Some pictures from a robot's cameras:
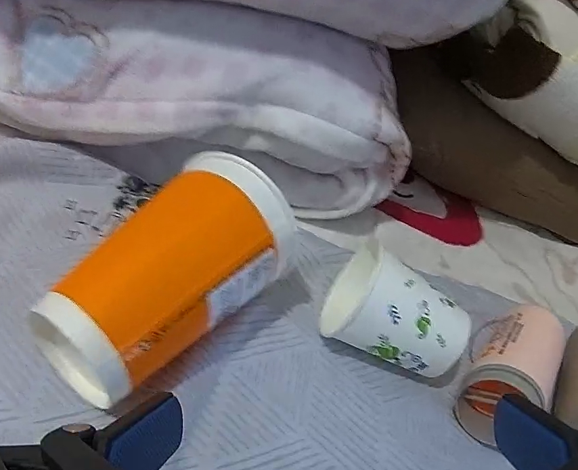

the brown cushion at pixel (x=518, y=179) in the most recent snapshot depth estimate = 51.5 centimetres
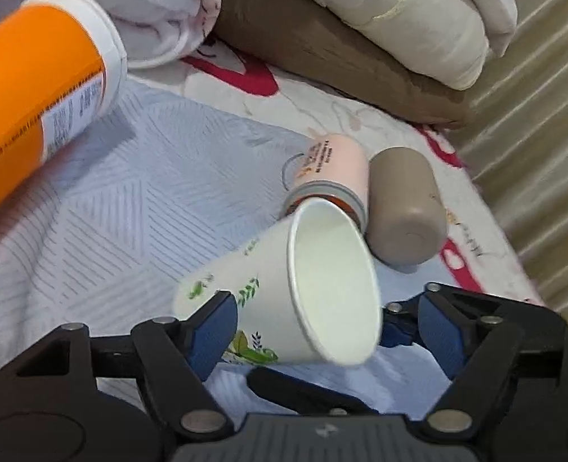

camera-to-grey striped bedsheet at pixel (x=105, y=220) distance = 21.7 centimetres
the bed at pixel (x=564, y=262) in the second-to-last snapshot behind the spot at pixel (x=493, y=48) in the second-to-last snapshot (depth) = 12.6 centimetres
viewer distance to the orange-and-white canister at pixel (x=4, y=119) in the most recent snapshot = 14.0 centimetres
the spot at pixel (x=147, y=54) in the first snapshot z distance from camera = 30.3 centimetres
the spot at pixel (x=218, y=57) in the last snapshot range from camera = 46.3 centimetres
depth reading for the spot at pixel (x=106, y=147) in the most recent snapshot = 24.7 centimetres
